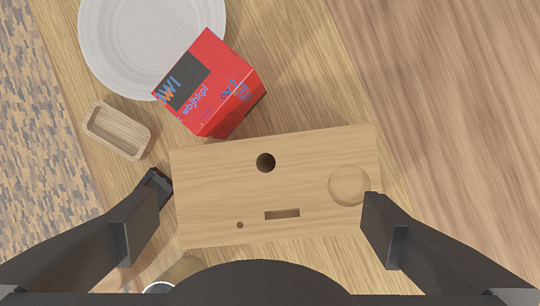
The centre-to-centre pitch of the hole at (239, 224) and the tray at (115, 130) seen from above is 7.1 in.
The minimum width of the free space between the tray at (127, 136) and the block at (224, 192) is 2.1 in.
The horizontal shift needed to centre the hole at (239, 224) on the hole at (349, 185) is 3.8 in.
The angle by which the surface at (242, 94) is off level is 90 deg.
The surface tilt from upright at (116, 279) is 89 deg.
